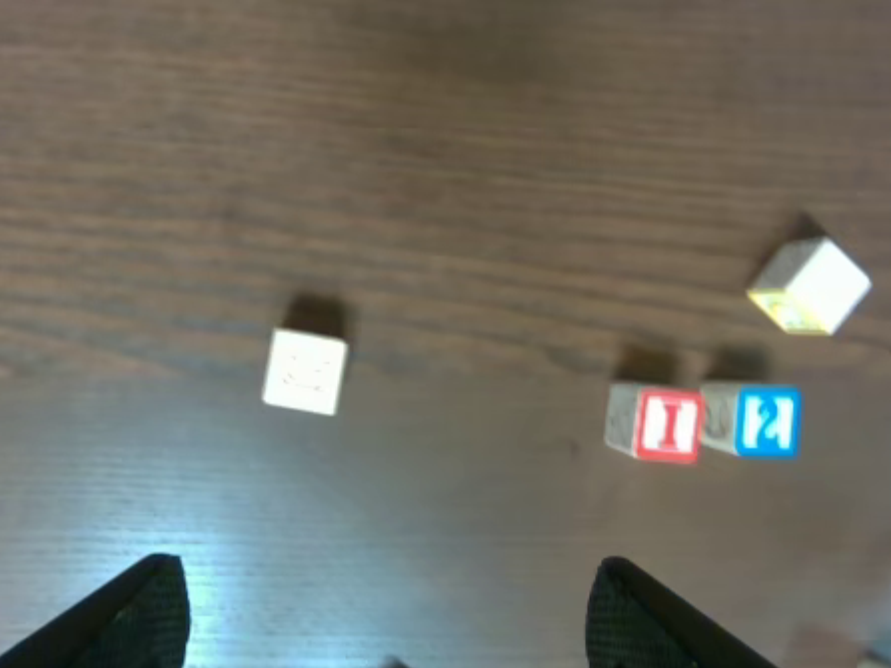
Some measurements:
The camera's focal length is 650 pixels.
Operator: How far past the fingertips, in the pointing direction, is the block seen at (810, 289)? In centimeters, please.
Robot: ~19.7cm
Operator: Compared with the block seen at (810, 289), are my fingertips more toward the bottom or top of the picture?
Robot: bottom
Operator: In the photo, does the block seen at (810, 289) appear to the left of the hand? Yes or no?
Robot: no
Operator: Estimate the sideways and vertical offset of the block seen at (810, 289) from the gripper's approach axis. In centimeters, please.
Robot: right 18.8cm, down 2.4cm
